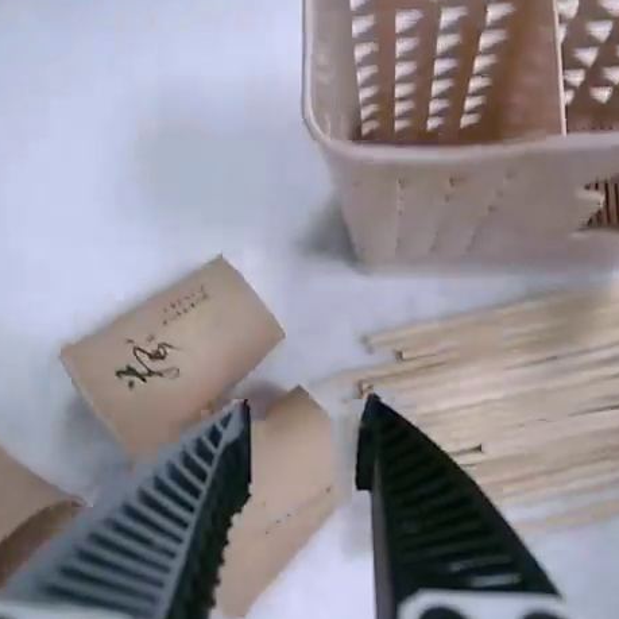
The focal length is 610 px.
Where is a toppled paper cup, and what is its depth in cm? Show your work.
Pixel: (291, 502)
Endpoints: (267, 585), (308, 395)
Span in the image = sqrt((308 - 267)**2 + (585 - 395)**2) = 194 px
Actual span ~ 8.2 cm
Depth = focal length * actual span / span in the image = 610 * 8.2 / 194 = 25.8 cm
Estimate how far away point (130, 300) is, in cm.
33.7
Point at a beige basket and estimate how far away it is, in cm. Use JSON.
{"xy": [495, 127], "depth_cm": 28.5}
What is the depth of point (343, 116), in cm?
25.7
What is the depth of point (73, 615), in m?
0.07
